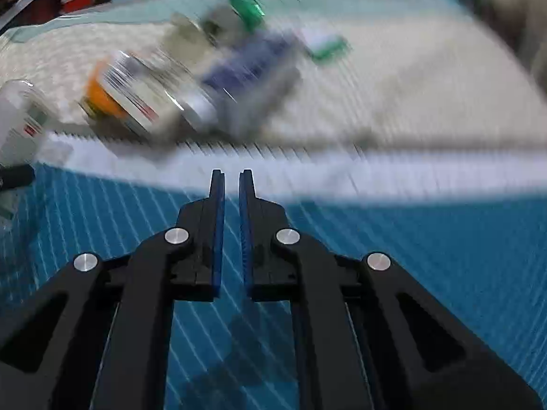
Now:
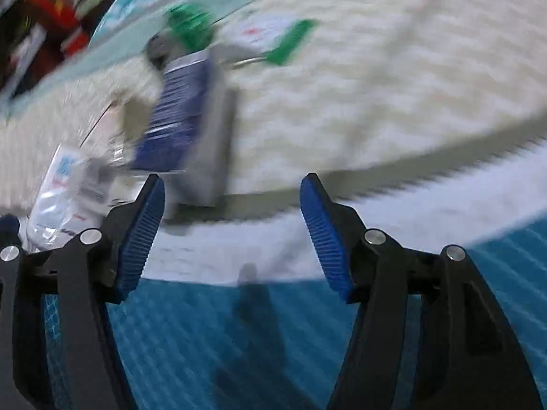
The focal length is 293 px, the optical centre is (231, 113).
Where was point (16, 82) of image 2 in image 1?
[12, 16]
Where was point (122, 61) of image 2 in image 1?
[159, 23]
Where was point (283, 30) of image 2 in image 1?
[325, 39]
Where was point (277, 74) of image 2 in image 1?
[317, 66]
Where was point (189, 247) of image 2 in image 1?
[242, 168]
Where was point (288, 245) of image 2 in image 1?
[331, 175]
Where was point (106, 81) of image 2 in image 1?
[141, 34]
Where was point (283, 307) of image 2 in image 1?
[328, 219]
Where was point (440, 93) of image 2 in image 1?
[436, 110]
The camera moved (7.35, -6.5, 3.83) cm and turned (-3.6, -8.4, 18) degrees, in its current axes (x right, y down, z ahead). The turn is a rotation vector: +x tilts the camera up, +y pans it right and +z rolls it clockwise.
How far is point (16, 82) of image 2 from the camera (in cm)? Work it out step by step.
Same point in image 1: (12, 16)
Lens distortion: too large to triangulate
Estimated depth ≈ 130.4 cm
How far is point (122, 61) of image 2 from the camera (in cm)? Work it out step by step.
Same point in image 1: (159, 23)
Lens distortion: too large to triangulate
Estimated depth ≈ 43.6 cm
